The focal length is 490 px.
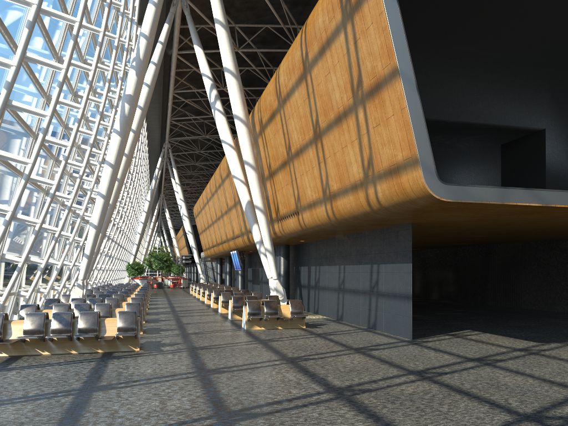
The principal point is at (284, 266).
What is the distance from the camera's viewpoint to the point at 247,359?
9817mm

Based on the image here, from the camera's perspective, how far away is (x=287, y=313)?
1533 centimetres

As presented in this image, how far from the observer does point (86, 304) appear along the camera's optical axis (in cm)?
1367

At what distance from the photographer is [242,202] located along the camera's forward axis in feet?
69.2

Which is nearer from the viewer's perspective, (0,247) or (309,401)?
(309,401)

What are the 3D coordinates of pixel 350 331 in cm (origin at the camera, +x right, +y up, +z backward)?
(196, -193, -1444)

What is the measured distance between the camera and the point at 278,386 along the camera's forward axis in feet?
24.6

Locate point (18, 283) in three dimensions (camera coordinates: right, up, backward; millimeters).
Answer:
(-8402, -539, -15449)

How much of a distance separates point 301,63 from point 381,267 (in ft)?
19.8

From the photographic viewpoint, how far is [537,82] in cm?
1642

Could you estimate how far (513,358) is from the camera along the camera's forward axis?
10.0 metres

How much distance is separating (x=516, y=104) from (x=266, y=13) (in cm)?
1901

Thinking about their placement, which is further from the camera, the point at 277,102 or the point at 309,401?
the point at 277,102

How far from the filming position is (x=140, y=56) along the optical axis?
55.0 ft

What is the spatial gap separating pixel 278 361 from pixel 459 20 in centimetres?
1010

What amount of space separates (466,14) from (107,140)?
42.9ft

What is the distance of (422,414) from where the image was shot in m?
6.09

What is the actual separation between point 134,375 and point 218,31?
13583 mm

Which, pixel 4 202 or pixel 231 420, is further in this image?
pixel 4 202

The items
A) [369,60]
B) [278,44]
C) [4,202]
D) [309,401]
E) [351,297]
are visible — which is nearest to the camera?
[309,401]

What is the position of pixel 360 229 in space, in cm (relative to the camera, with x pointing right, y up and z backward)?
(234, 110, -1489)

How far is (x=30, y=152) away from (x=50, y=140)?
61 centimetres

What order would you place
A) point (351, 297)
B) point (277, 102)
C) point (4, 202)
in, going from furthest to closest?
point (351, 297)
point (277, 102)
point (4, 202)
